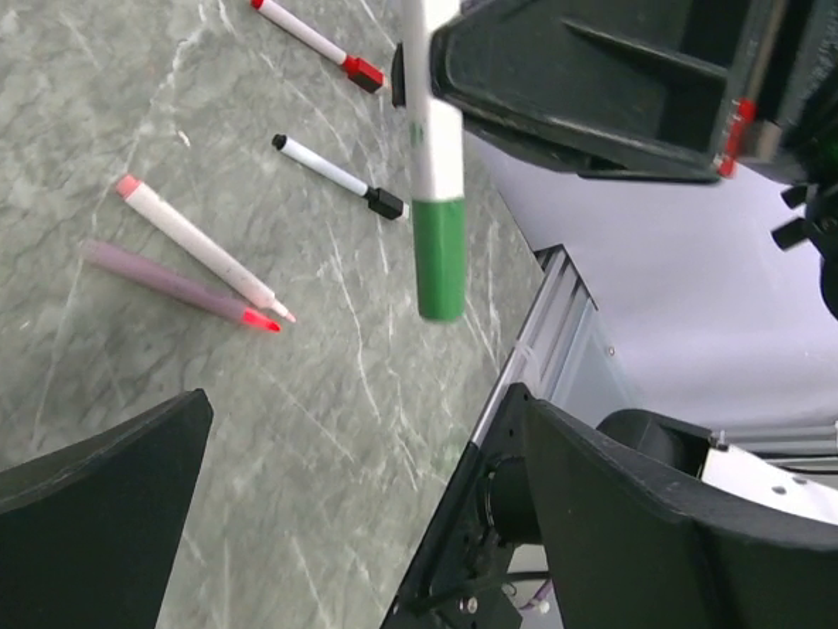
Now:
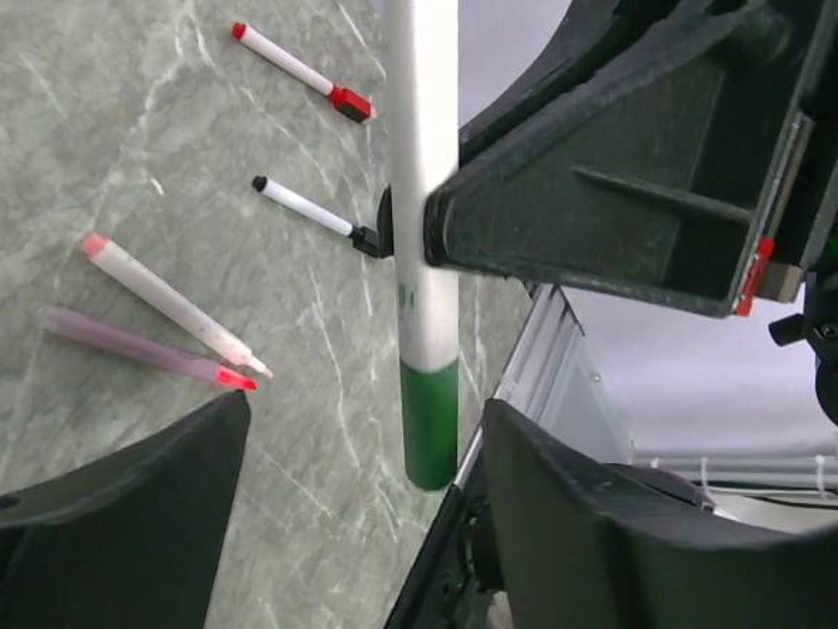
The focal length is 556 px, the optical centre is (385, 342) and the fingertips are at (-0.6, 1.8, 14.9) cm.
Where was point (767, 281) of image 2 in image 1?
[749, 140]
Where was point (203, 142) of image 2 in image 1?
[226, 101]
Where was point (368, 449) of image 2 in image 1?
[388, 400]
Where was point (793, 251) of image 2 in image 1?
[769, 109]
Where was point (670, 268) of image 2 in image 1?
[658, 132]
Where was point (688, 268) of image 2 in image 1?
[675, 130]
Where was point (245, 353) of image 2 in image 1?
[269, 296]
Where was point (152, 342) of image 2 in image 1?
[182, 278]
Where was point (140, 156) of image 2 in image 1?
[169, 110]
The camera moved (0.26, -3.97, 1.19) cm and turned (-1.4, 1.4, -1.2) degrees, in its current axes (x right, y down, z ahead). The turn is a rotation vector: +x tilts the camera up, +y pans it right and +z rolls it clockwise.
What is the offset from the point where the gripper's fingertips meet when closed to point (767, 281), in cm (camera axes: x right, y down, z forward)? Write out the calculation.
In image 1: (749, 140)
Lens distortion: small
With the camera's turn undone = (749, 140) rotated by (1.4, -1.4, 1.2) degrees = (737, 135)
Parallax in y = 135 - 281 = -146 px
Pixels from centre = 135 - 342 = -207 px
Depth = (focal length · move down - pixels from centre · move ahead) / parallax = (556 · (-3.97) - (-207) · 1.19) / (-146) = (-2207.32 - (-246.33)) / (-146) = -1960.99 / (-146) = 13.4 cm
Right of the camera = (x - centre x) · depth / focal length = (767 - 385) · 13.4 / 556 = 9.2 cm
Down from the camera = (y - centre y) · depth / focal length = (281 - 342) · 13.4 / 556 = -1.5 cm
Offset = (right, down, depth) - fingertips = (9.2, -1.5, 13.4) - (-0.6, 1.8, 14.9) = (9.8, -3.3, -1.5) cm
Between the fingers? no
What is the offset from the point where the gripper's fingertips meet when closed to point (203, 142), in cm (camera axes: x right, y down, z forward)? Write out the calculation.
In image 1: (226, 101)
Lens distortion: small
With the camera's turn undone = (226, 101) rotated by (1.4, -1.4, 1.2) degrees = (215, 79)
Parallax in y = 79 - 142 = -63 px
Pixels from centre = 79 - 342 = -263 px
Depth = (focal length · move down - pixels from centre · move ahead) / parallax = (556 · (-3.97) - (-263) · 1.19) / (-63) = (-2207.32 - (-312.97)) / (-63) = -1894.35 / (-63) = 30.1 cm
Right of the camera = (x - centre x) · depth / focal length = (203 - 385) · 30.1 / 556 = -9.9 cm
Down from the camera = (y - centre y) · depth / focal length = (142 - 342) · 30.1 / 556 = -10.8 cm
Offset = (right, down, depth) - fingertips = (-9.9, -10.8, 30.1) - (-0.6, 1.8, 14.9) = (-9.3, -12.6, 15.2) cm
Between the fingers? no
